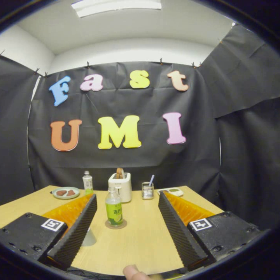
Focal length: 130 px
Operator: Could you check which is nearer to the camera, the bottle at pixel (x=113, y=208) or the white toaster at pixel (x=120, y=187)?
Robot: The bottle
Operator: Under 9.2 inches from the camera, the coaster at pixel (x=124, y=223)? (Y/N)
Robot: N
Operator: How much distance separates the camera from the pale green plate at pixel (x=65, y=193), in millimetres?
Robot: 660 millimetres
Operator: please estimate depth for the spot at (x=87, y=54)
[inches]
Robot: 43.7 inches
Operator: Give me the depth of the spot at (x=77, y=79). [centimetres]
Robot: 103.3 centimetres
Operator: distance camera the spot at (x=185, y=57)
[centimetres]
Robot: 115.6 centimetres
